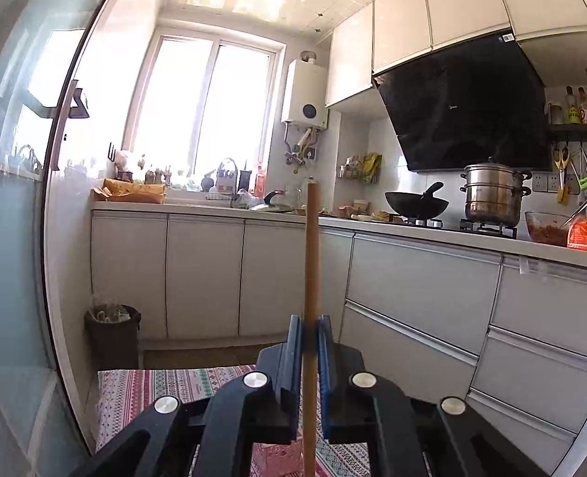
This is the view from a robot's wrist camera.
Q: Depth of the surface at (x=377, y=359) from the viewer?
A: 1.105 m
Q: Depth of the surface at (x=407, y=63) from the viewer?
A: 1.198 m
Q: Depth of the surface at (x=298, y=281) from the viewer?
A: 1.654 m
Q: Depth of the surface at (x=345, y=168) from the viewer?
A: 1.909 m
